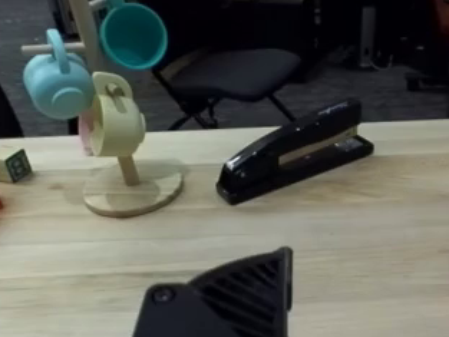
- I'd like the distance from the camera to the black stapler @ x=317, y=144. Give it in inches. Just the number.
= 22.2
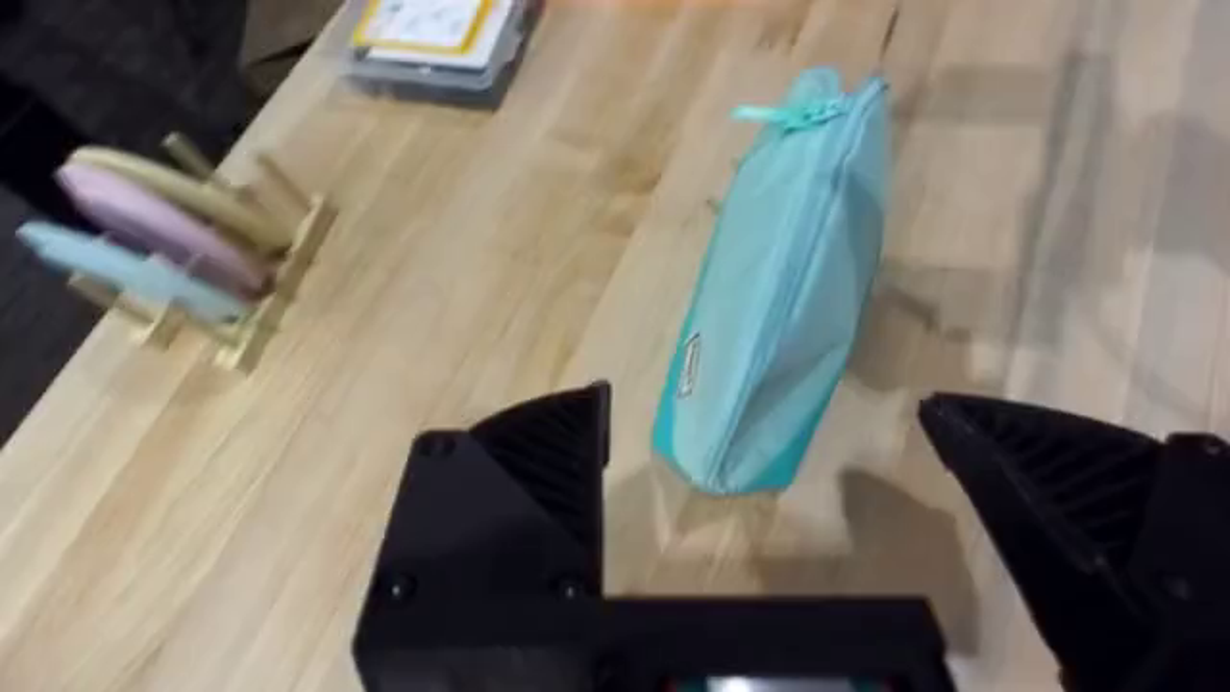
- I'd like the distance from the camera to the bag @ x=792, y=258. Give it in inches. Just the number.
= 12.6
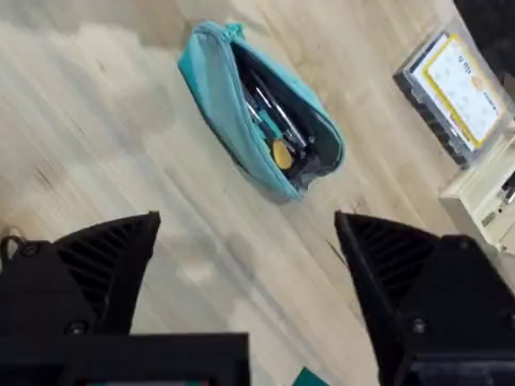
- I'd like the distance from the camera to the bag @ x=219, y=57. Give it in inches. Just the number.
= 16.6
